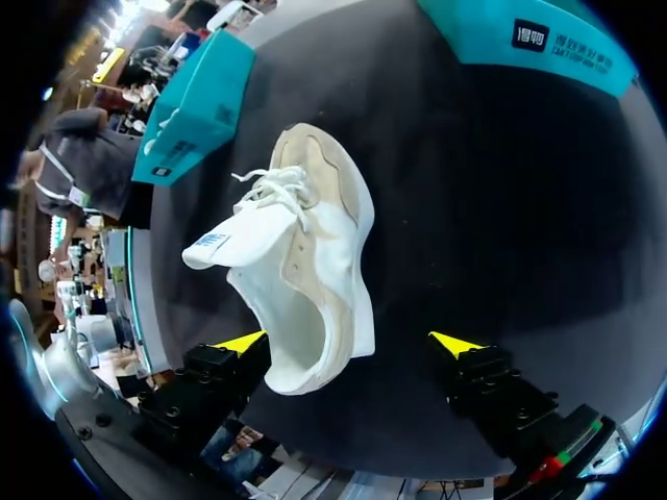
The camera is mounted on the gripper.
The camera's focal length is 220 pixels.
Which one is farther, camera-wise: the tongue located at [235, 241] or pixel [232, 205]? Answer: Pixel [232, 205]
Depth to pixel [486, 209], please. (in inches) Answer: 7.6 inches
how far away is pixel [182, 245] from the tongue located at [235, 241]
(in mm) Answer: 458 millimetres
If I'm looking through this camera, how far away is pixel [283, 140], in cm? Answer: 21.1 centimetres
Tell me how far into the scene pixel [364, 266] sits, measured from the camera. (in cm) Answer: 24.7 centimetres
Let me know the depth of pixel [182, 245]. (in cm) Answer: 43.1 centimetres
